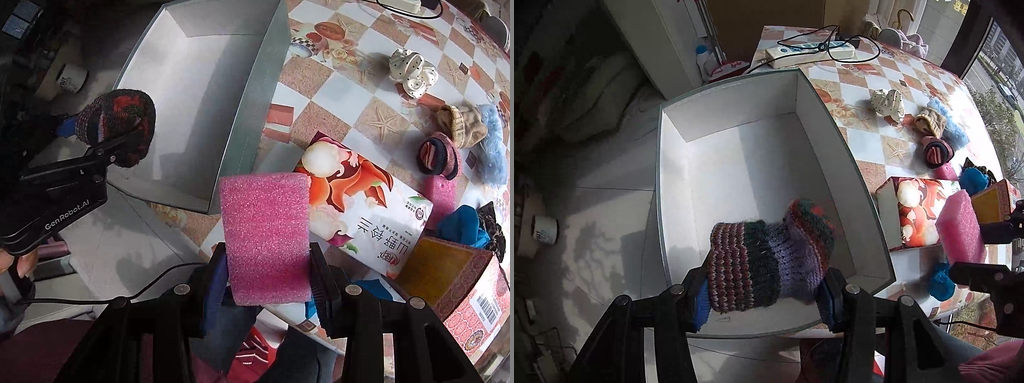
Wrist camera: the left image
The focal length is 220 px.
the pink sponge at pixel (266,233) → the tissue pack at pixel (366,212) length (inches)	5
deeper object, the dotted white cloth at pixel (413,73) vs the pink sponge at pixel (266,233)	dotted white cloth
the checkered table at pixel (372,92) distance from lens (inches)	10
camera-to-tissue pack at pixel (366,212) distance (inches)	8
